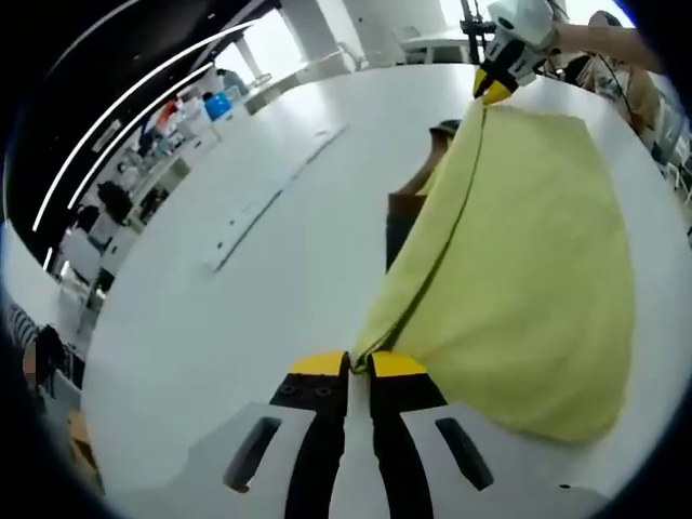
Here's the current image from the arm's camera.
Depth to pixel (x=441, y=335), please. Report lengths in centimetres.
I'd estimate 11.9 centimetres.
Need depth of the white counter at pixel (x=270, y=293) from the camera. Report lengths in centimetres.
Roughly 18.0 centimetres from the viewpoint.
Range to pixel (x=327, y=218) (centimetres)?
The camera is 20.9 centimetres from pixel (x=327, y=218).
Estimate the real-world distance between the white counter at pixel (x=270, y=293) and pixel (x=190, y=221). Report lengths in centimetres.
They're about 29.2 centimetres apart.
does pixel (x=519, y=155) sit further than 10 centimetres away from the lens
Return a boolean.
true
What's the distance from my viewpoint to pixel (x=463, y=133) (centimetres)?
It's roughly 19.2 centimetres from the lens.
